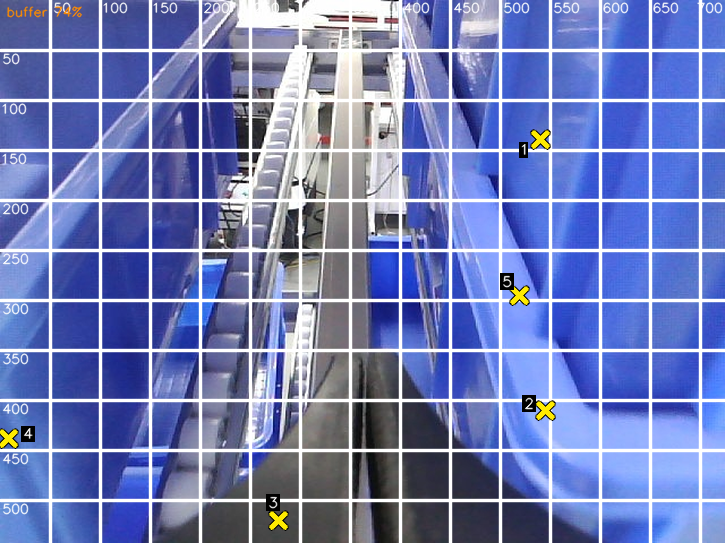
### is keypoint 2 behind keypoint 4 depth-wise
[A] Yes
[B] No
B

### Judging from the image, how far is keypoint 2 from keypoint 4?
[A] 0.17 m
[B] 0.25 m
A

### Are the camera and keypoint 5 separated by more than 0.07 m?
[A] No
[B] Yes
B

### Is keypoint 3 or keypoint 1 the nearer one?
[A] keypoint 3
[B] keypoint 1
A

